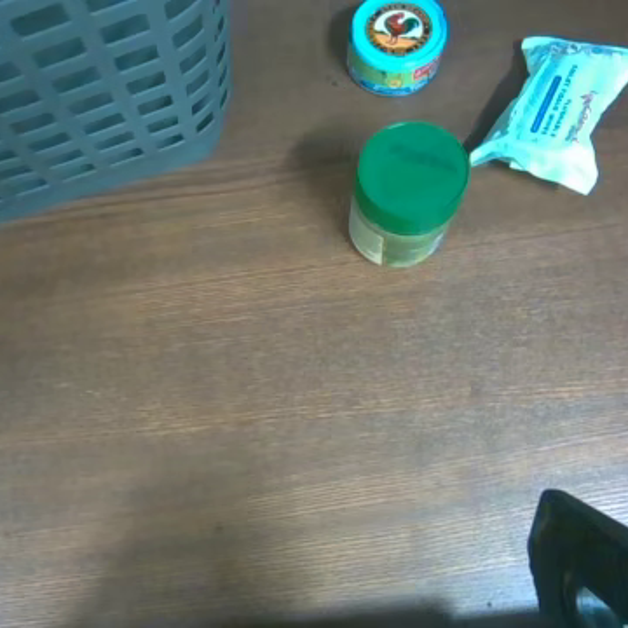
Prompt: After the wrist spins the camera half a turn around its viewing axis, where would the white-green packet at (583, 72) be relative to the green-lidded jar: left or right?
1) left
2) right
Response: 1)

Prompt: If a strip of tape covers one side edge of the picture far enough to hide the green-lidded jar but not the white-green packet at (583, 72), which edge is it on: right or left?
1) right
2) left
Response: 2)

